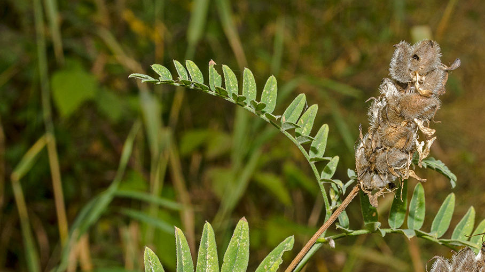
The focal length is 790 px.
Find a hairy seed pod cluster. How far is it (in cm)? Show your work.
Location: (400, 118)
Endpoints: (370, 201), (430, 41)
Size in pixels = √((430 - 370)² + (201 - 41)²) = 171 px
Actual size ≈ 5.0 cm
Depth = focal length · actual size / size in pixels = 790 · 5.0 / 171 = 23.1 cm
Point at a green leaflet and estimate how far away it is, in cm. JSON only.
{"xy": [206, 262], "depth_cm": 25.4}
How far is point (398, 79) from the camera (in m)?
0.23
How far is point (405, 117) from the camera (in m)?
0.23
